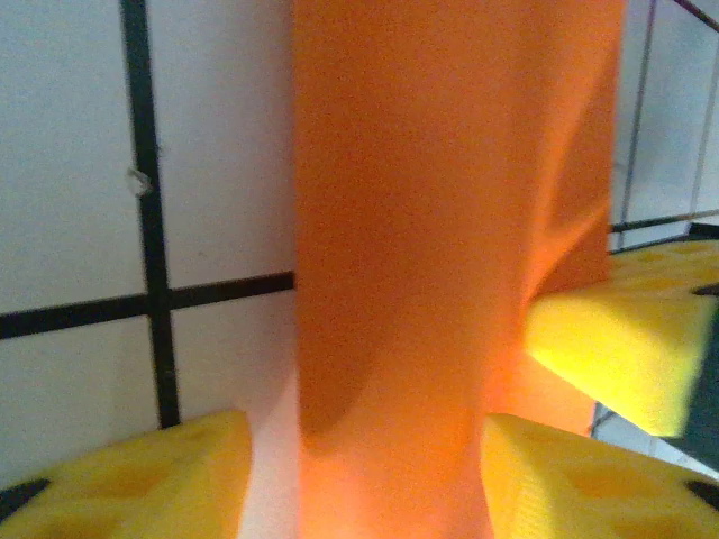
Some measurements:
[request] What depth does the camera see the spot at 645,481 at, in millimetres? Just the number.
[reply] 64
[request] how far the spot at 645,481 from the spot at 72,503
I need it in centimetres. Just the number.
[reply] 8.0
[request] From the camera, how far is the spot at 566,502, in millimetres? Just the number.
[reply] 59
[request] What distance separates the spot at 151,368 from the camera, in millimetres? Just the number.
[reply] 80
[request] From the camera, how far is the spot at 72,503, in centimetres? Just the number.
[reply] 5.9
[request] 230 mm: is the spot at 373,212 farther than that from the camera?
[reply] no
